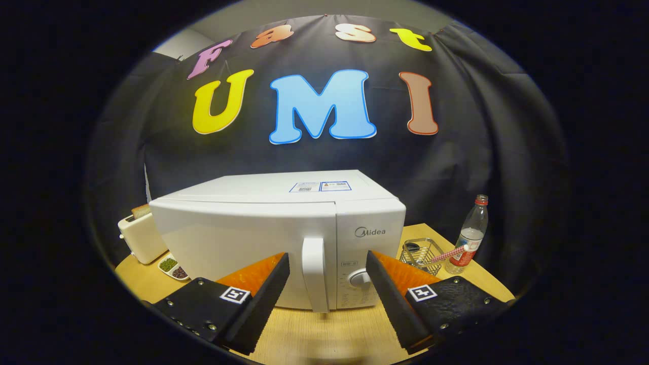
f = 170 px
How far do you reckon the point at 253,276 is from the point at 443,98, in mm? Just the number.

770

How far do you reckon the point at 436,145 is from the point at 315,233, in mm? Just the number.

572

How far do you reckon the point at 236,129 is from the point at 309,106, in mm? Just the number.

278

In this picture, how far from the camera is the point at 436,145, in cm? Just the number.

49

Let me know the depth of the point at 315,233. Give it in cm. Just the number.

15

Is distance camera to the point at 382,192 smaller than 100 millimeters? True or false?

False.

